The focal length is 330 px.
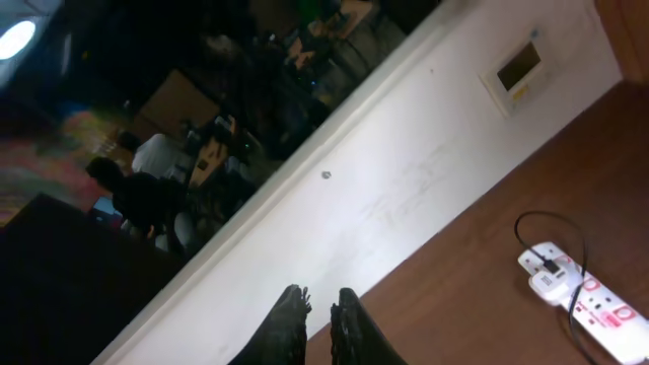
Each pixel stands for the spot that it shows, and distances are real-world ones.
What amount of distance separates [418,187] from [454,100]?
195mm

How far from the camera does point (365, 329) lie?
0.067m

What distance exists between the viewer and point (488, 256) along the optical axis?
0.681m

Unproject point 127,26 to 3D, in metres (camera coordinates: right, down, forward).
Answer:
(-1.730, -1.379, 2.901)

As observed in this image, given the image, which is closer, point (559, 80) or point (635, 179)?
point (635, 179)

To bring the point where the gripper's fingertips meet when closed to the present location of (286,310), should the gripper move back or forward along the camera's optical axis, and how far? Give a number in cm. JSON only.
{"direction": "back", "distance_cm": 1.9}

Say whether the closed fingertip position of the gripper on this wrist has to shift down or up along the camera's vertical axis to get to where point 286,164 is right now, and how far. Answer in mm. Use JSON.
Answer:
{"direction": "up", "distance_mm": 70}

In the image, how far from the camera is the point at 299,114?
7.119 feet

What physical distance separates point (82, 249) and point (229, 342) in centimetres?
88.9

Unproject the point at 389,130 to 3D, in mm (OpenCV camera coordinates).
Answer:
(133, -101, 644)

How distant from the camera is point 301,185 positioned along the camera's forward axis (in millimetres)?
661

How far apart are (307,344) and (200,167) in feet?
7.481

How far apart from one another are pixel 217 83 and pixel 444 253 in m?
2.223

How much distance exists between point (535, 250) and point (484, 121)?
0.271 m

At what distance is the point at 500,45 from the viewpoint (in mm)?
606

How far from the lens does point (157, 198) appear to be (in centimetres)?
275.4

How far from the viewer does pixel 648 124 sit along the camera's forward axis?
61.7cm

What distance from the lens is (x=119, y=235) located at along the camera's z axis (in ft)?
4.931

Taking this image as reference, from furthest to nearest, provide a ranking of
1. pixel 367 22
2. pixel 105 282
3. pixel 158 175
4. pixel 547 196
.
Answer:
pixel 158 175 > pixel 367 22 > pixel 105 282 > pixel 547 196

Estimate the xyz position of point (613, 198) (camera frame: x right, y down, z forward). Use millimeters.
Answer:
(523, 29, 584)

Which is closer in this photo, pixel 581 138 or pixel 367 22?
pixel 581 138

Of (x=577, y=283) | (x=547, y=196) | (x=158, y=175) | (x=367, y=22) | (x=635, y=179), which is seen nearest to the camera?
(x=577, y=283)

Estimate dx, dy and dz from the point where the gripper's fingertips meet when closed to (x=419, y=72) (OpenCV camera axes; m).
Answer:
(0.179, -0.235, 0.506)

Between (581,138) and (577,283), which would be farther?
(581,138)

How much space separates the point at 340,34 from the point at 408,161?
232.5 cm

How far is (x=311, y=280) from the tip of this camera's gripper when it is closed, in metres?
0.726

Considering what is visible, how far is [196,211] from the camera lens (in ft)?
9.230
